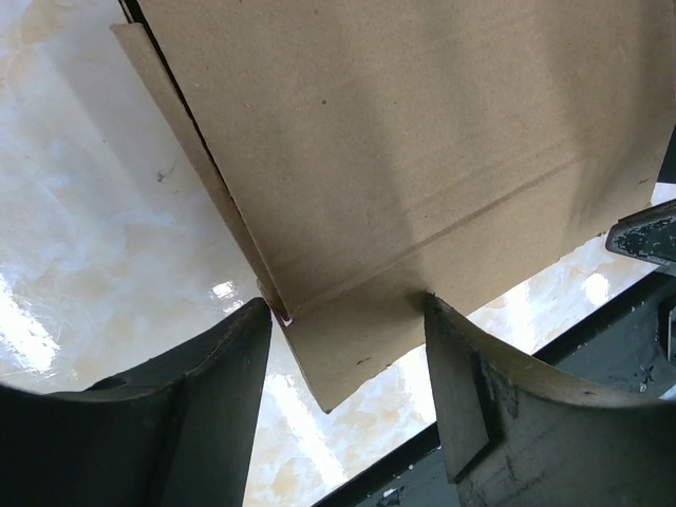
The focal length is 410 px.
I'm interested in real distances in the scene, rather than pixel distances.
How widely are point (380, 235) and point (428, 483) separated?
0.214 metres

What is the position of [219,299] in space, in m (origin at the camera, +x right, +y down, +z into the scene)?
(-0.052, 0.019, 0.173)

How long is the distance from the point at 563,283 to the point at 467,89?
0.185 m

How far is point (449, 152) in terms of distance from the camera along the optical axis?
0.430ft

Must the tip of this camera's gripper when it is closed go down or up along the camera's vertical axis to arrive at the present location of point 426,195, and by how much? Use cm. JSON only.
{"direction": "up", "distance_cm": 3.8}

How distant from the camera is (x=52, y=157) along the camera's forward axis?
5.27 inches

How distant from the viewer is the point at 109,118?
0.449 feet

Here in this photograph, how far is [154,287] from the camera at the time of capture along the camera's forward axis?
161 mm

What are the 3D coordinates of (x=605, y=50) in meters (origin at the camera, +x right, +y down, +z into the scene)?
(0.091, -0.071, 0.142)

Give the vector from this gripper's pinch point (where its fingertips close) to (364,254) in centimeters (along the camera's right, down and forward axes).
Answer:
(0.6, -1.9, -2.0)

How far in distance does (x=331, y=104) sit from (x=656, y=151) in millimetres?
151

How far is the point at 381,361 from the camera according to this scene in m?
0.151

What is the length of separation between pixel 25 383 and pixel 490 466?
164mm

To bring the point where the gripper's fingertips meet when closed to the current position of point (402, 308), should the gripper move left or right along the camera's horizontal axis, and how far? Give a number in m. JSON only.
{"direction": "right", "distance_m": 0.020}

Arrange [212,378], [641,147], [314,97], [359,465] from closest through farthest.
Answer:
[212,378] → [314,97] → [641,147] → [359,465]

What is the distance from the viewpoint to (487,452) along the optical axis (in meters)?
0.081

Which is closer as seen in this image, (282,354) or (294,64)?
(294,64)

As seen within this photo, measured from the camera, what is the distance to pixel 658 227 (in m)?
0.145

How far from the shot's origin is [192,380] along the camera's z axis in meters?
0.077

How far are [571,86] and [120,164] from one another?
0.159m

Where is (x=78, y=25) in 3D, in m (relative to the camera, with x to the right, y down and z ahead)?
(-0.082, -0.071, 0.126)

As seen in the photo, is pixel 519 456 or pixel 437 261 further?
pixel 437 261

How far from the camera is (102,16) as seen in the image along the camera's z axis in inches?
5.03

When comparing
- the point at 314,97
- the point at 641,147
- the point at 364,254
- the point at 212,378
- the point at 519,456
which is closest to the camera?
the point at 519,456

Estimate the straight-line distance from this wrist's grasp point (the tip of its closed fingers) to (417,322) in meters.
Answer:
0.027

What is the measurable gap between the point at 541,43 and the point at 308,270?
0.104 metres

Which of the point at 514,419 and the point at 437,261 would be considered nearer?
the point at 514,419
